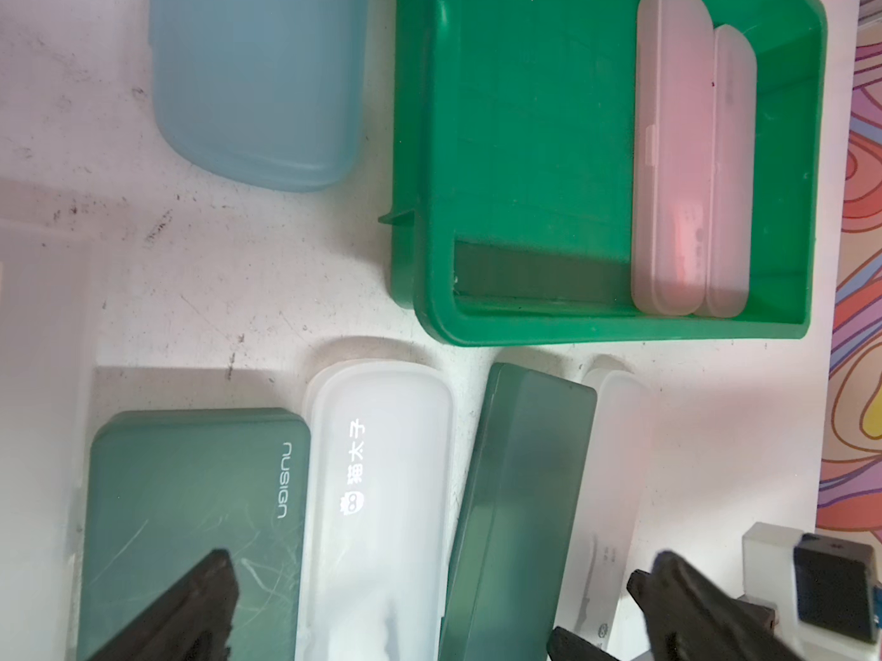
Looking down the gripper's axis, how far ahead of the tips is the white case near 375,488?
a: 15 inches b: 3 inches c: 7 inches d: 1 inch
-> b: 3 inches
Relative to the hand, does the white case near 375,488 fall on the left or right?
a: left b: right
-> a: left
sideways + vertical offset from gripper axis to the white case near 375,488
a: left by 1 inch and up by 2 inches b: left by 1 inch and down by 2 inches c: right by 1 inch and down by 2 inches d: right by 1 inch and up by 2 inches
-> b: left by 1 inch and down by 2 inches
